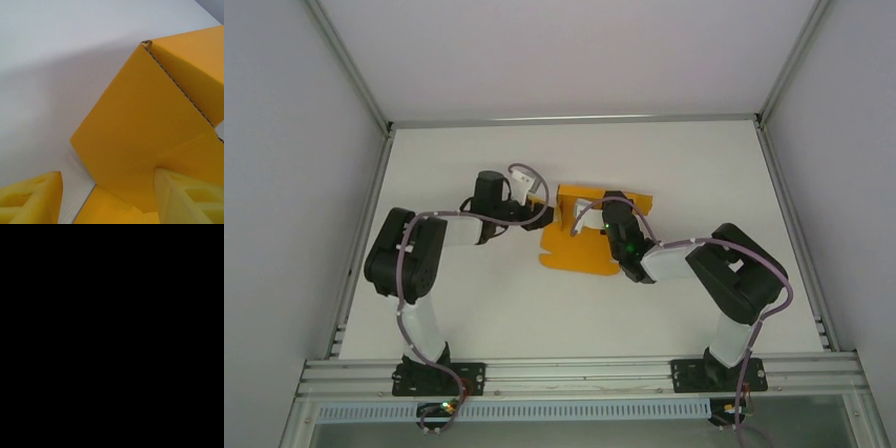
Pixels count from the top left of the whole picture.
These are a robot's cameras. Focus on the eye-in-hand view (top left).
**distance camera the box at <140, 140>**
about 0.094 m

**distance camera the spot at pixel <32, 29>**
about 0.204 m

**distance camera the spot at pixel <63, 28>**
about 0.229 m

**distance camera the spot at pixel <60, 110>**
about 0.167 m

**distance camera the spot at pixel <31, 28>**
about 0.204 m

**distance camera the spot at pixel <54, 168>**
about 0.139 m

